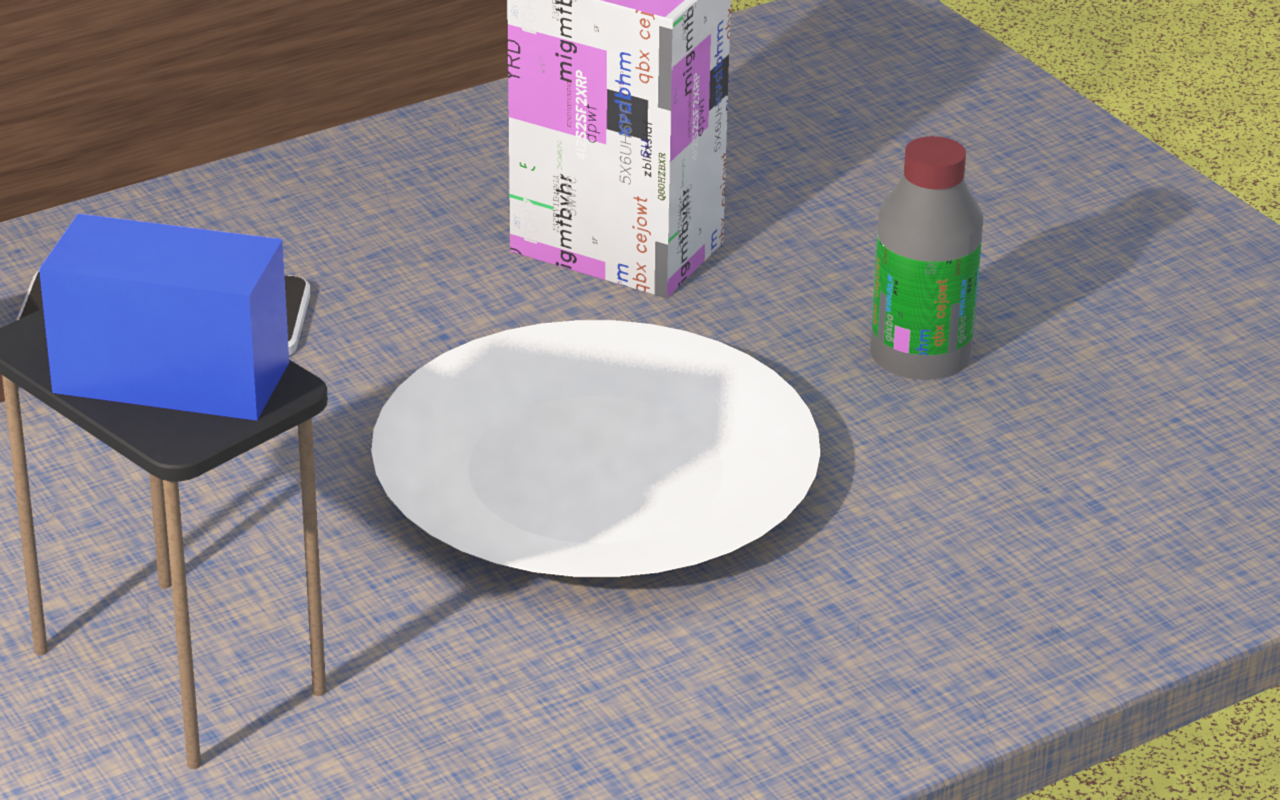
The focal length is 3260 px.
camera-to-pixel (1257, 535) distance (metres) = 1.55
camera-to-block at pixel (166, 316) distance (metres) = 1.31
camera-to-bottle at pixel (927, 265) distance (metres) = 1.62
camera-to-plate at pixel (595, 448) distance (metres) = 1.59
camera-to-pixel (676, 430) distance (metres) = 1.61
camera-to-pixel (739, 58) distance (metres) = 1.94
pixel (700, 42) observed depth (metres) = 1.66
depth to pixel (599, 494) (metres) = 1.56
